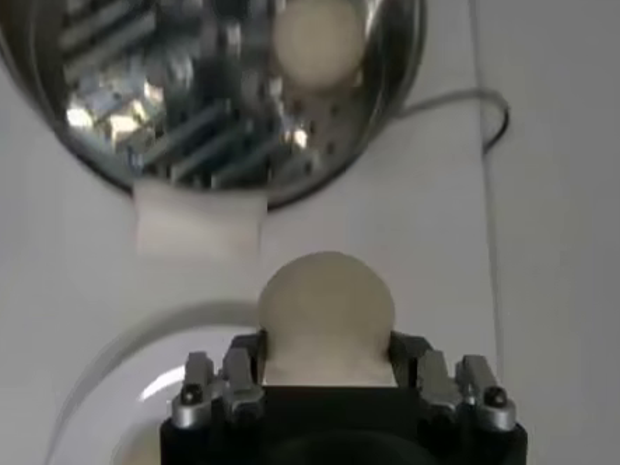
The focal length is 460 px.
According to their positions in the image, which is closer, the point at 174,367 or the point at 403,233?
the point at 174,367

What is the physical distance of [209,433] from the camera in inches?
5.47

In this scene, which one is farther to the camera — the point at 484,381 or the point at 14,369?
the point at 14,369

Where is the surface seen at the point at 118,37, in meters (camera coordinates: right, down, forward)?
(-0.165, -0.168, 0.392)

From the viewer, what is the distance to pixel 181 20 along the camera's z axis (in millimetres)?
402

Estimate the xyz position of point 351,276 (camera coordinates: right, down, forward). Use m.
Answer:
(0.021, 0.023, 0.236)

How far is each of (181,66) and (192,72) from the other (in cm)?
1.1

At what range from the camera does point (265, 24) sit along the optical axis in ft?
1.336

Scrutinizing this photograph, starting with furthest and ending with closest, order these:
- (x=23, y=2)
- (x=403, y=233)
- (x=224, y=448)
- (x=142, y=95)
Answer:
1. (x=403, y=233)
2. (x=142, y=95)
3. (x=23, y=2)
4. (x=224, y=448)

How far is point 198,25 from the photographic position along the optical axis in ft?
1.322

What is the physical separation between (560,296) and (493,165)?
0.608ft

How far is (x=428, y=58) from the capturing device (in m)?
0.615

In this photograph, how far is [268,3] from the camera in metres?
0.406

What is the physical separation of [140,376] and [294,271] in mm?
305

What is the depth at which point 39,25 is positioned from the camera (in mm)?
350

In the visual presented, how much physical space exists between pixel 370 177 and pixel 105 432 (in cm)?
39.9

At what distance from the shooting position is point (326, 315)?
0.229 meters

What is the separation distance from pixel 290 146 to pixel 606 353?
1.585 feet

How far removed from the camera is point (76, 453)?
1.439 ft

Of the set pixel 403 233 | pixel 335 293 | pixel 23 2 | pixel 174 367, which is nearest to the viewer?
pixel 335 293

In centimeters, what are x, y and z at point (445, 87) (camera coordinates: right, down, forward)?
(18.1, -19.3, 61.2)

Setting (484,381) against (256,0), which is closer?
(484,381)

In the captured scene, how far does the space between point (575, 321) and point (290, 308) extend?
49.3 cm
